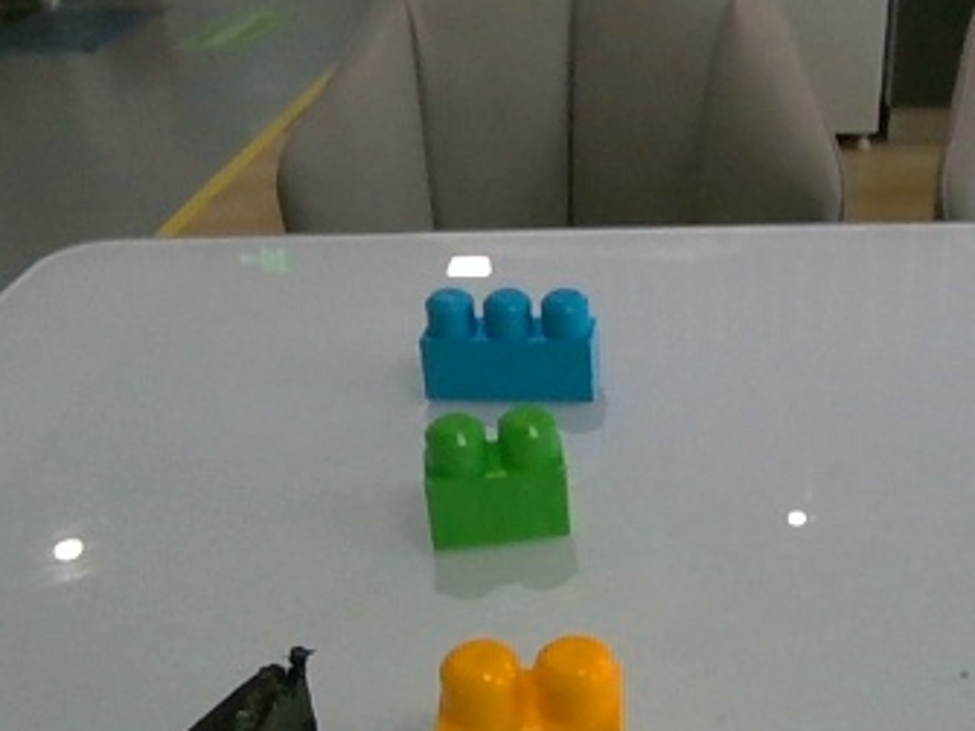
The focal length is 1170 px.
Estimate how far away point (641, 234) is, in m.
0.881
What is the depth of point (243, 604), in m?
0.509
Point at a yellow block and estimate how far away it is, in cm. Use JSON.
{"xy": [534, 726], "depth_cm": 38.1}
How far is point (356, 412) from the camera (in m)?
0.652
